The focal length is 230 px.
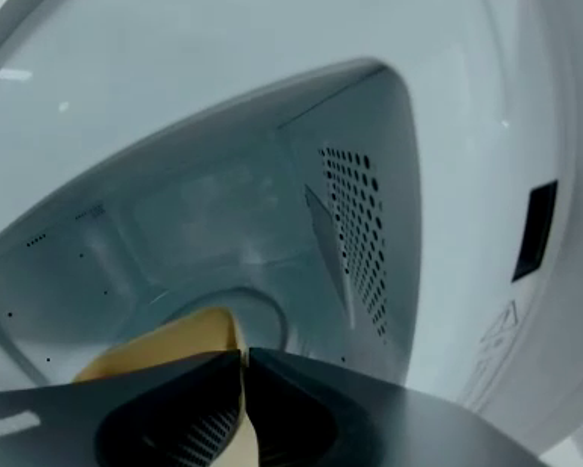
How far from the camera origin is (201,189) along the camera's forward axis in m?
0.276

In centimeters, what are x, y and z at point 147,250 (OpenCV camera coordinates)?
(-21.1, 2.3, 29.2)

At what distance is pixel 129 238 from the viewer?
0.924 feet

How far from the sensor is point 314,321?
23.2cm

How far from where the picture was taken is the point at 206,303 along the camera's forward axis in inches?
10.55

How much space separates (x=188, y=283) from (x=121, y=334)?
0.116m

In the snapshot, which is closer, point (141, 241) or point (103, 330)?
point (103, 330)

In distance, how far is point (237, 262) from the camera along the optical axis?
314 mm

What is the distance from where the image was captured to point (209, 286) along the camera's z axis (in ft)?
0.956

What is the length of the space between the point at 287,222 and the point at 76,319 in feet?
0.974

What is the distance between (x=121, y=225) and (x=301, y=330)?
283 mm

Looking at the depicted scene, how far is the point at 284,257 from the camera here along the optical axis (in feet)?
1.036

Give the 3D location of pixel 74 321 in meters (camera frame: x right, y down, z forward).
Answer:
(-0.251, 0.104, 0.184)

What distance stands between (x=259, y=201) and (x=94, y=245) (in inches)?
9.28

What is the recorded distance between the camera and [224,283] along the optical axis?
0.292 metres
